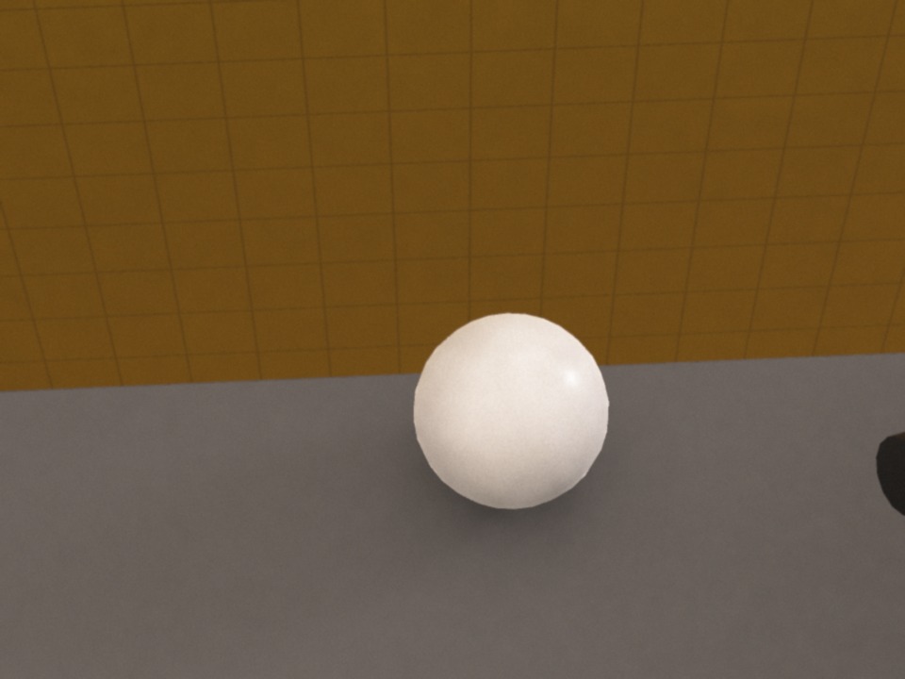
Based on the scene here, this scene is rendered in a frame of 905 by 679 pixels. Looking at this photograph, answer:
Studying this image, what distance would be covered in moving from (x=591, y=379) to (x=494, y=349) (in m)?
0.032

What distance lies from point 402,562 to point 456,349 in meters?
0.073

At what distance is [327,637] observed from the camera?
663 mm

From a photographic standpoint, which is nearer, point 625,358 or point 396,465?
point 396,465

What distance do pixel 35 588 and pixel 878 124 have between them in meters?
0.650

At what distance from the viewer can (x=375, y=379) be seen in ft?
2.358

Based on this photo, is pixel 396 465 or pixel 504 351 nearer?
pixel 504 351

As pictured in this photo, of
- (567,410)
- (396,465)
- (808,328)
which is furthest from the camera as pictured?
(808,328)

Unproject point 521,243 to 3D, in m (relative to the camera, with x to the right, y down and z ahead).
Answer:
(0.040, -0.056, 1.245)

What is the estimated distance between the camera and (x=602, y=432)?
664 mm

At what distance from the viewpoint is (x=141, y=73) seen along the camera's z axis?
111.1 cm

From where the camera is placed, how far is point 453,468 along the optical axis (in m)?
0.656

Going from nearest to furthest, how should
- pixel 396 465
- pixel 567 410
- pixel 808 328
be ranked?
1. pixel 567 410
2. pixel 396 465
3. pixel 808 328

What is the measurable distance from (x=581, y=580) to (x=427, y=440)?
0.067m

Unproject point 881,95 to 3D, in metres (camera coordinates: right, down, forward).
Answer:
(0.232, -0.132, 1.154)

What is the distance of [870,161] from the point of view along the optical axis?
1.200 meters

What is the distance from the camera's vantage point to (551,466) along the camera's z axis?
25.62 inches

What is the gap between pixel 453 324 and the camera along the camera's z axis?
130.8 cm

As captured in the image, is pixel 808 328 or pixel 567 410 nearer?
pixel 567 410

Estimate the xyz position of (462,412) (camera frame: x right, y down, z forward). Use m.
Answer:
(0.003, 0.022, 0.648)

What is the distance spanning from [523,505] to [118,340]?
0.679 metres

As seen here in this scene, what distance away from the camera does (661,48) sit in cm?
111.5
